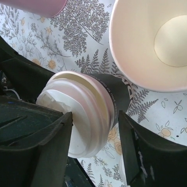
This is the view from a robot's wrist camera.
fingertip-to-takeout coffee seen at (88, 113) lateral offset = left 5 millimetres
